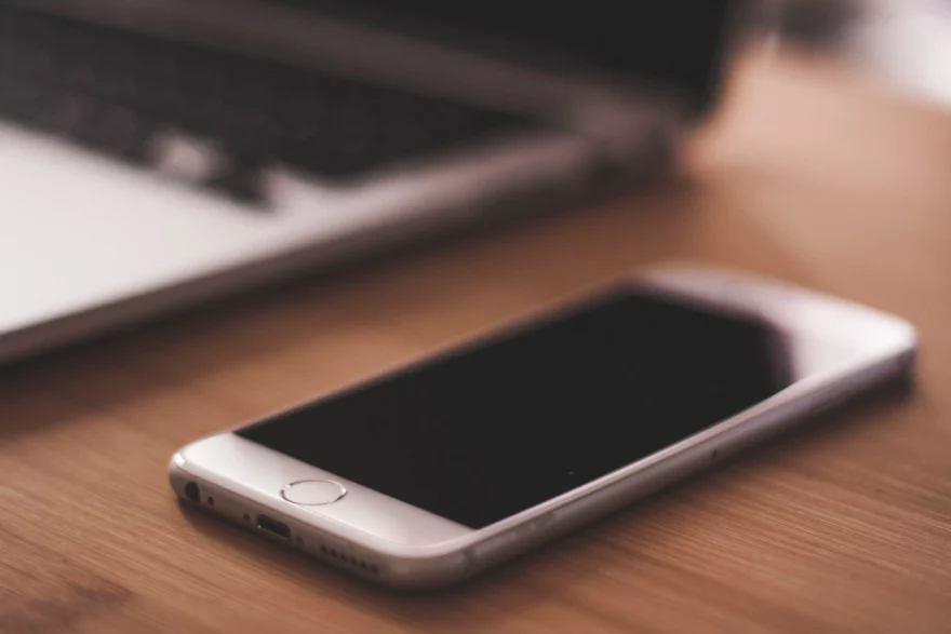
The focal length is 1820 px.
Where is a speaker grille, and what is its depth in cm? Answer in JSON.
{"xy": [348, 560], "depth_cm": 26.1}
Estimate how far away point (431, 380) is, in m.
0.307
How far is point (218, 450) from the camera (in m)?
0.278
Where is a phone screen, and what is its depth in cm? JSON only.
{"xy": [538, 404], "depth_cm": 30.2}
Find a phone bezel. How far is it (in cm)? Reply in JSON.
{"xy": [467, 548], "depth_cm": 25.9}
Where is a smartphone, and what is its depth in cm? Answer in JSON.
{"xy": [543, 423], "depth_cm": 29.5}
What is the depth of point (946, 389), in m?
0.333
